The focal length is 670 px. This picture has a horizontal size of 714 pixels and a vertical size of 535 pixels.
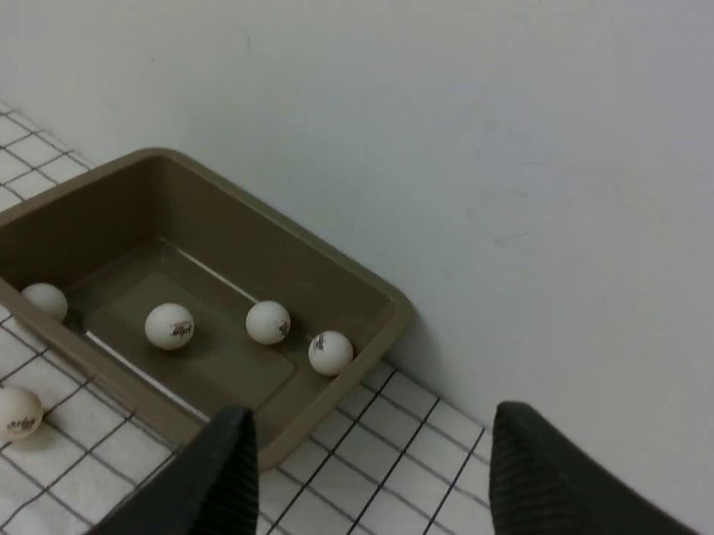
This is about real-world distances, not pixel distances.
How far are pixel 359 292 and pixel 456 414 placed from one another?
0.466ft

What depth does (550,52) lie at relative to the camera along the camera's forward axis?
1.323 ft

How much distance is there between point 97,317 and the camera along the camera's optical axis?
59.6 centimetres

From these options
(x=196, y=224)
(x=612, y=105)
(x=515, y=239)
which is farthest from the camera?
(x=196, y=224)

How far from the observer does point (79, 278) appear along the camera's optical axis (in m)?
0.613

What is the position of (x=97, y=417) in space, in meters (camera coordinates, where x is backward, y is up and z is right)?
(-0.527, -0.118, -0.203)

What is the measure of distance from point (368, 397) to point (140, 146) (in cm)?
34.6

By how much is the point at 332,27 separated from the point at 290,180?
147mm

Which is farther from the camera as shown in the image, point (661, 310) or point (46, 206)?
point (46, 206)

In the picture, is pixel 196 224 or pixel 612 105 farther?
pixel 196 224

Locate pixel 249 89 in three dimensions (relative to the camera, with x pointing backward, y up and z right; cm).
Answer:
(-56.2, 14.7, -8.9)

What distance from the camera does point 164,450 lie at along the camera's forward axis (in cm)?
52.0

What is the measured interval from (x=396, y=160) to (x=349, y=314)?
159 mm

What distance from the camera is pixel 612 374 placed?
1.613ft

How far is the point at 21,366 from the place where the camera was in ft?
1.792

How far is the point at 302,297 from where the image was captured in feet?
2.041

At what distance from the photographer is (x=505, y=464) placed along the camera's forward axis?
0.107 meters

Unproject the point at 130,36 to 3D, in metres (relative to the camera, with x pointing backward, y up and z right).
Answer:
(-0.615, 0.208, -0.204)

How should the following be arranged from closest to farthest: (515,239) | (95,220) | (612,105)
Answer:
(612,105) < (515,239) < (95,220)

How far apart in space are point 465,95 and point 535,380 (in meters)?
0.235

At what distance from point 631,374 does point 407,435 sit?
191 millimetres

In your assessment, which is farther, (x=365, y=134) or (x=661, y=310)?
(x=365, y=134)

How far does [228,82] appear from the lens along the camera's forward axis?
22.46 inches
